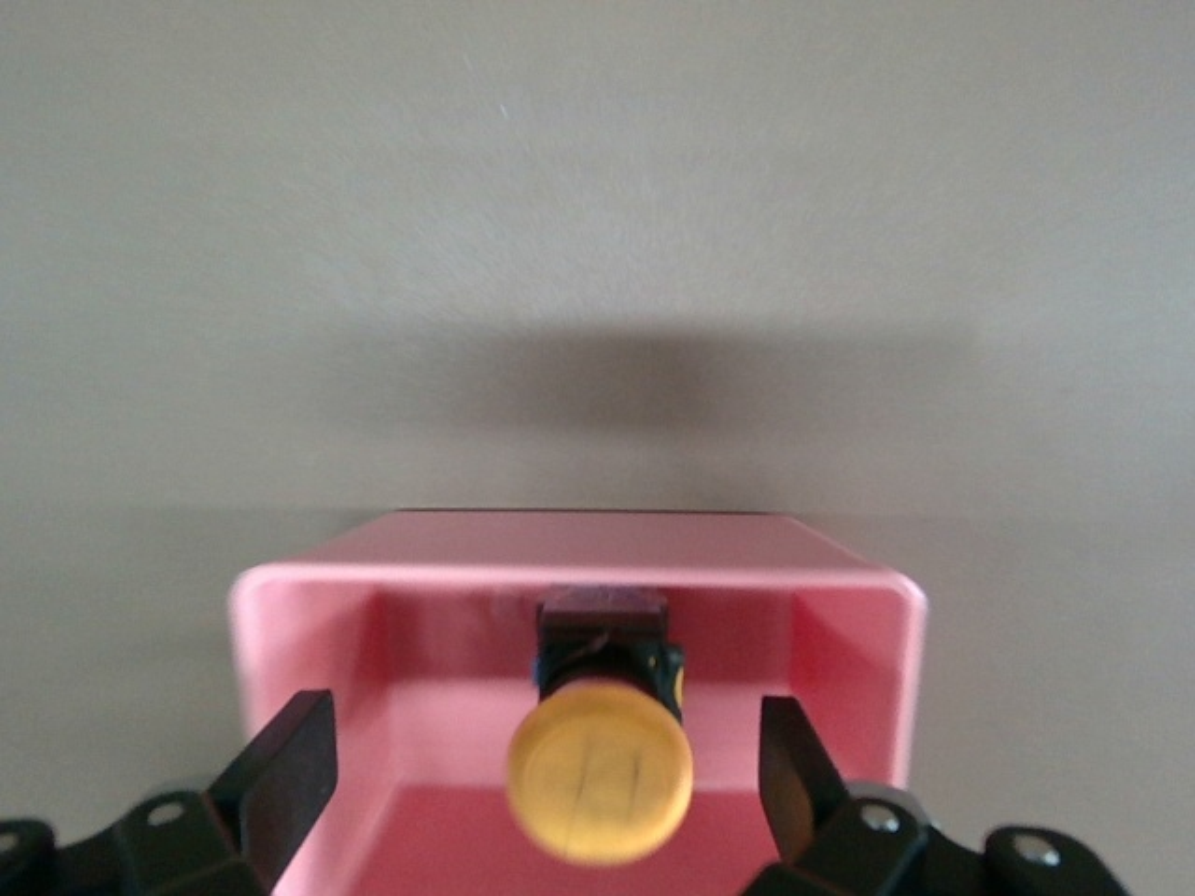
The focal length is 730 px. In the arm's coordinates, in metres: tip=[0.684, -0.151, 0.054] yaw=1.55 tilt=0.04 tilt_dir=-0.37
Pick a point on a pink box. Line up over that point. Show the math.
Pink box: pixel (404, 615)
Spot straight below the gripper: (554, 713)
Gap right in the image: about -0.051 m
Gap up in the image: about 0.000 m
Image right, in the arm's axes = (cos(yaw), sin(yaw)) = (cos(1.55), sin(1.55)) = (0.021, 1.000)
Image up, in the arm's axes = (-sin(yaw), cos(yaw)) = (-1.000, 0.021)
Move = gap right * image right + gap up * image up = -0.051 * (0.021, 1.000) + 0.000 * (-1.000, 0.021) = (-0.001, -0.051) m
Target = tip + move = (0.684, -0.151) + (-0.001, -0.051) = (0.683, -0.202) m
Length of the move = sqrt((-0.001)^2 + (-0.051)^2) = 0.051 m
Lined up already (within 0.02 m)? 0.051 >= 0.02, so no
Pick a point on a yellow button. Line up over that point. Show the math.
Yellow button: pixel (600, 764)
Spot straight below the gripper: (554, 713)
Gap right in the image: about 0.010 m
Gap up in the image: about 0.002 m
Image right, in the arm's axes = (cos(yaw), sin(yaw)) = (cos(1.55), sin(1.55)) = (0.021, 1.000)
Image up, in the arm's axes = (-sin(yaw), cos(yaw)) = (-1.000, 0.021)
Move = gap right * image right + gap up * image up = 0.010 * (0.021, 1.000) + 0.002 * (-1.000, 0.021) = (-0.002, 0.010) m
Target = tip + move = (0.684, -0.151) + (-0.002, 0.010) = (0.682, -0.141) m
Length of the move = sqrt((-0.002)^2 + 0.010^2) = 0.010 m
Lined up already (within 0.02 m)? 0.010 < 0.02, so yes
